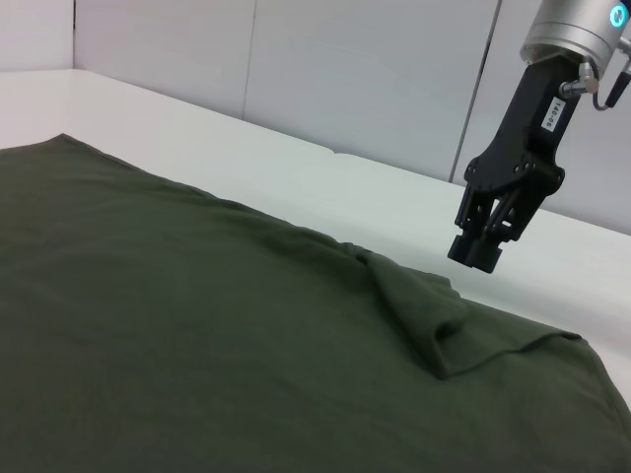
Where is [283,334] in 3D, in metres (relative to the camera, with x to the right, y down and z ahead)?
(-0.018, 0.069, 0.435)

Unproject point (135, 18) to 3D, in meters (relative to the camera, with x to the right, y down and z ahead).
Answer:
(-0.305, -0.392, 1.067)

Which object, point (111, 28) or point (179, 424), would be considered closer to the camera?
point (179, 424)

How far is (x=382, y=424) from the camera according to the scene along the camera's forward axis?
0.364m

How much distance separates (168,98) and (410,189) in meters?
0.494

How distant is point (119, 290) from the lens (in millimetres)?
458

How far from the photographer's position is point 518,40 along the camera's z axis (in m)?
0.794

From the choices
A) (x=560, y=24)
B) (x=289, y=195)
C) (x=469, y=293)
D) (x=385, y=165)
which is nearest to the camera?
(x=560, y=24)

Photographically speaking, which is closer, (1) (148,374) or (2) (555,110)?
(1) (148,374)

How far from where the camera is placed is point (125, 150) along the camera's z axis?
2.545 ft

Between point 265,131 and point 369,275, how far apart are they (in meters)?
0.521

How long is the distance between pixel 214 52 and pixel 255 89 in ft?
0.320

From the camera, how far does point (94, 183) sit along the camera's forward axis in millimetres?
647

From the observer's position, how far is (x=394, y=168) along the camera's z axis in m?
0.906

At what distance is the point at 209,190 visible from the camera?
689 millimetres

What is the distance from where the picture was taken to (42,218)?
551 millimetres

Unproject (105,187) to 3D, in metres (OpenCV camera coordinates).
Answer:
(-0.216, -0.056, 0.643)

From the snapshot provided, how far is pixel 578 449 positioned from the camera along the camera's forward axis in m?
0.370

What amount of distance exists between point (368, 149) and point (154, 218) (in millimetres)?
443

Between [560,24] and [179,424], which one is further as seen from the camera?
[560,24]

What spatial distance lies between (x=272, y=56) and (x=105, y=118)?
27.9 cm

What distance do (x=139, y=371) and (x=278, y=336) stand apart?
10.3cm

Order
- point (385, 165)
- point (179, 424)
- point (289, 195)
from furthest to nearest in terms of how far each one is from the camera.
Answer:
point (385, 165) > point (289, 195) > point (179, 424)
